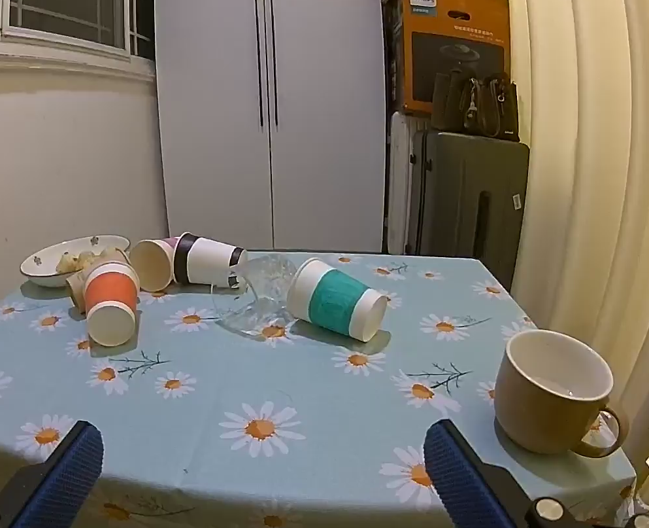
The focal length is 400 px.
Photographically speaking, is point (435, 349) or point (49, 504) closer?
point (49, 504)

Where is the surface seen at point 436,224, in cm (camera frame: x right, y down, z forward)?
(38.0, -14.0, 132.4)

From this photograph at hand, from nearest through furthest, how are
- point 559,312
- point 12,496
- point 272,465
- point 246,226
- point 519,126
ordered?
point 12,496 → point 272,465 → point 559,312 → point 519,126 → point 246,226

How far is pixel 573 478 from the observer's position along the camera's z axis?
0.777 feet

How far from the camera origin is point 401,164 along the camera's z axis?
1.575 meters

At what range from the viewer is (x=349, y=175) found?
5.741ft

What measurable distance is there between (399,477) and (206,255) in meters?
0.386

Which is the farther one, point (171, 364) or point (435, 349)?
point (435, 349)

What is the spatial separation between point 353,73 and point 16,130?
4.281ft

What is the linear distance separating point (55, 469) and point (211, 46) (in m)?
1.837

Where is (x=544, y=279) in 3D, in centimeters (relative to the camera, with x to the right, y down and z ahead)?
(75.8, 3.0, 122.5)

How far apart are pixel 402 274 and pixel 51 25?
1264 millimetres

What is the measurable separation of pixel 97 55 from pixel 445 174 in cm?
125.8

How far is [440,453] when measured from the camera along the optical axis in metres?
0.099

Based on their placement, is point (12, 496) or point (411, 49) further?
point (411, 49)

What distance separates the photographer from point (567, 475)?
241 mm

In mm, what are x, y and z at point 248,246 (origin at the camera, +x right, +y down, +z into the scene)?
(-357, -85, 1865)

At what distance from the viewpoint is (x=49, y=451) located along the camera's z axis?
236 mm

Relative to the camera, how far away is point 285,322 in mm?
460

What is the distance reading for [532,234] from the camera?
1.236 meters

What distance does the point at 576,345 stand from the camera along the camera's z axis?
0.983ft

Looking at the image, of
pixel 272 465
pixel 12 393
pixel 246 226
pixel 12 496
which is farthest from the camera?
pixel 246 226

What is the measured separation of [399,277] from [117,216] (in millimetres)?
1200
